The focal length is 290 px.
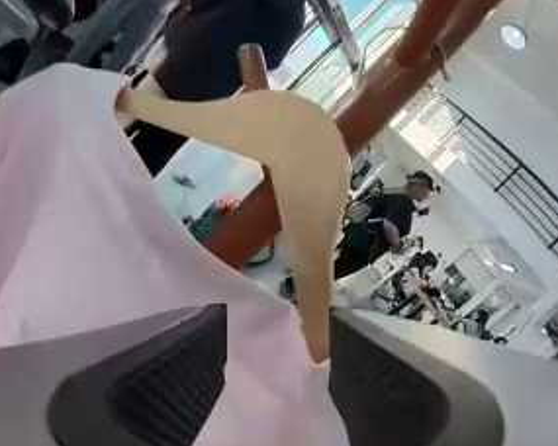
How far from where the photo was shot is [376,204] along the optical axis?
91.92 inches

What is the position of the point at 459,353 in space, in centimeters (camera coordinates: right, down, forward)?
(4.7, 3.6, 7.2)

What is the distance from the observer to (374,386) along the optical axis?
8.8 centimetres

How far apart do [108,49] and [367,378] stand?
2418mm

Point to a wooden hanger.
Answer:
[280,139]

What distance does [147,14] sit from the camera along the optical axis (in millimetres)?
1605

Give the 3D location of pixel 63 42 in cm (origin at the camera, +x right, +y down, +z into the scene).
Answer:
(-155.5, -121.0, 154.6)

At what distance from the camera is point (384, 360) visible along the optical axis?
3.20 inches

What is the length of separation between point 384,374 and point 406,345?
0.011m

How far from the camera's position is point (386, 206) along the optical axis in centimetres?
230.3

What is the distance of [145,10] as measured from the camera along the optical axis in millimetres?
1586

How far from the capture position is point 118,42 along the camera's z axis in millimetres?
1677

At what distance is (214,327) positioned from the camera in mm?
105
